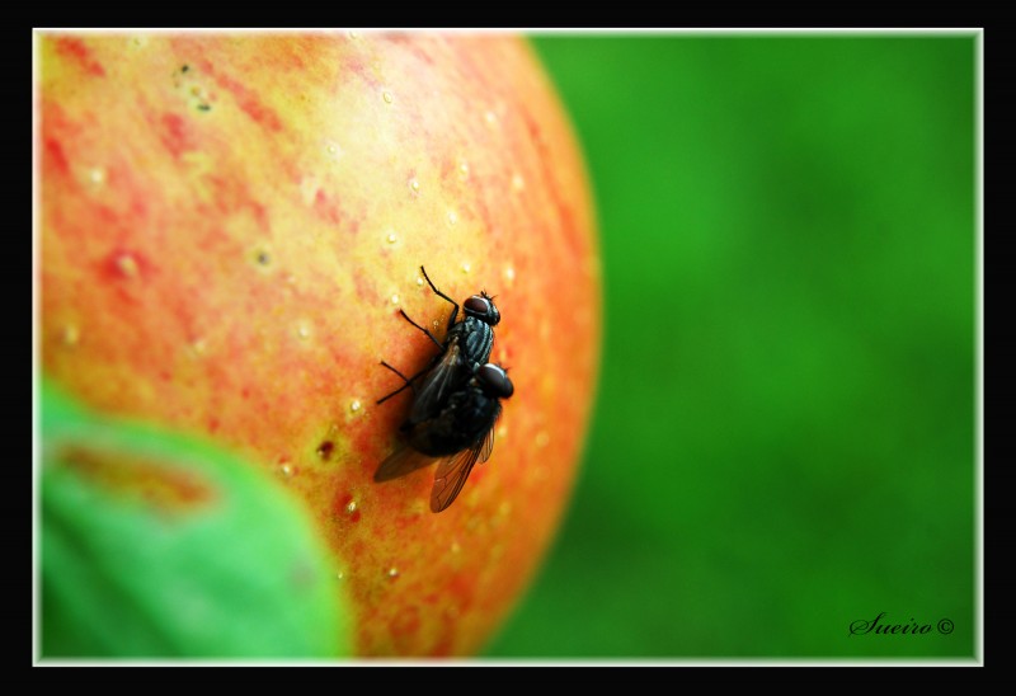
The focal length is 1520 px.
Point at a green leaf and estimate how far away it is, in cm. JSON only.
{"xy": [174, 550], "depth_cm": 6.8}
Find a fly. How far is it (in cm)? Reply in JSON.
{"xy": [452, 401], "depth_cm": 7.2}
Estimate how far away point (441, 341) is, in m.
0.072
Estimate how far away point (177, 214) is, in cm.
6.5
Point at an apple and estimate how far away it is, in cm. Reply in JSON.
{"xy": [315, 276], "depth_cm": 6.8}
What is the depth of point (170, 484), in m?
0.067
